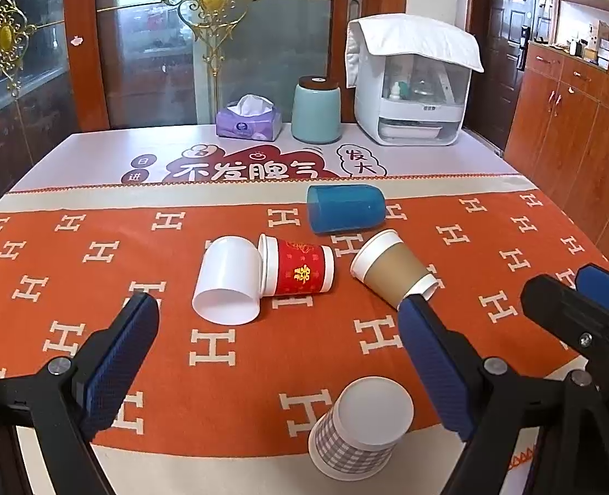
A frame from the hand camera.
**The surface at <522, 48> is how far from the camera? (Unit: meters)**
2.157

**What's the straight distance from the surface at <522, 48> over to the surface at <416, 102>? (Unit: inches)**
105.3

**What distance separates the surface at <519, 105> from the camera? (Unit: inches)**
74.6

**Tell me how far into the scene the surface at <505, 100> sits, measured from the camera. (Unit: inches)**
100.9

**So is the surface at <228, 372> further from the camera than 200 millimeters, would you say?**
Yep.

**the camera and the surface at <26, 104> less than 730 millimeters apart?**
Nope.

